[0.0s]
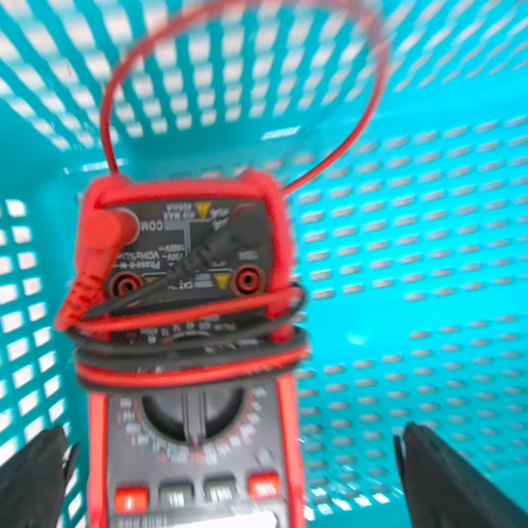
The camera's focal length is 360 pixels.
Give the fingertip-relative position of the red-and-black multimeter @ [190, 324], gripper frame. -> 1 inch to the left, 1 inch up, 1 inch forward
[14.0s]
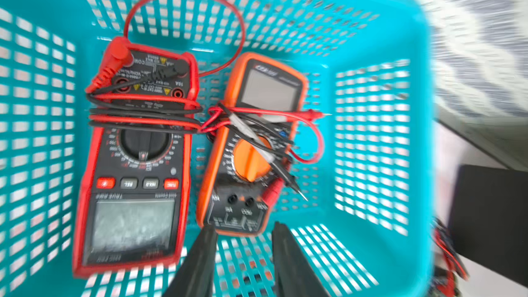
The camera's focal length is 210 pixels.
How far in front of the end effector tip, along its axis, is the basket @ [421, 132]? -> 4 inches
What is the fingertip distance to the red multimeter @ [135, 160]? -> 4 inches
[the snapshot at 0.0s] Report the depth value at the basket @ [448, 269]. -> 7 inches
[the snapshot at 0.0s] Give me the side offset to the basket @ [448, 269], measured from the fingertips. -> 4 inches to the right
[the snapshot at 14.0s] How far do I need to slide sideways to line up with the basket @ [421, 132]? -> 7 inches to the right
